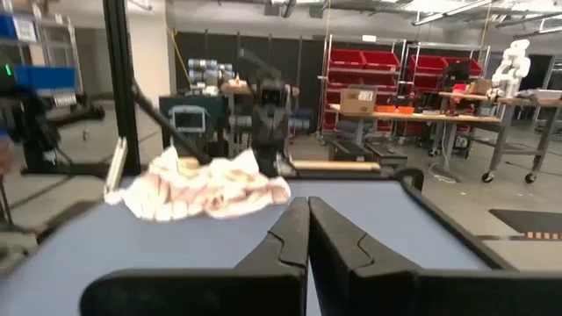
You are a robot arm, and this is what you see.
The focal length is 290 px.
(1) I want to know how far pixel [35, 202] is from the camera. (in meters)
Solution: 2.257 m
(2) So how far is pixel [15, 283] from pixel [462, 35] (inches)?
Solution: 230.4 in
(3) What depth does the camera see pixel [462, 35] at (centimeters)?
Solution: 465.4 cm
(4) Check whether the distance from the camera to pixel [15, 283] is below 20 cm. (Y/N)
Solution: N
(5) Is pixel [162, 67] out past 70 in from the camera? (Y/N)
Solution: Y
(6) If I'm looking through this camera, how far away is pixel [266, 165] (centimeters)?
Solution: 72.9 cm
